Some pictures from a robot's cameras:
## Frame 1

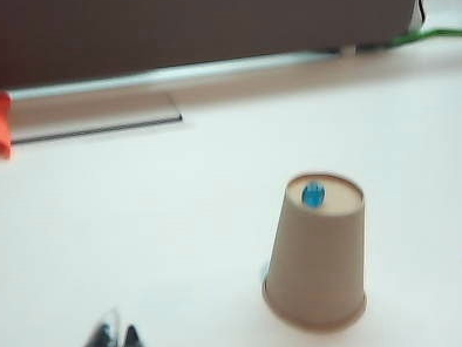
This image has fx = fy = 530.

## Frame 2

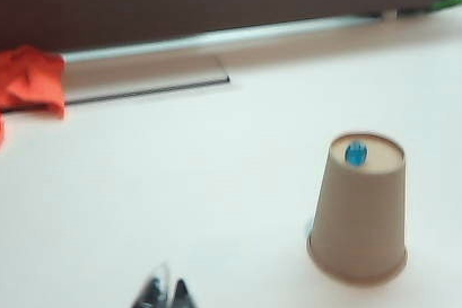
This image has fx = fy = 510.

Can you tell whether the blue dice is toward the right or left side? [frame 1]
right

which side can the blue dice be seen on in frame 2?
right

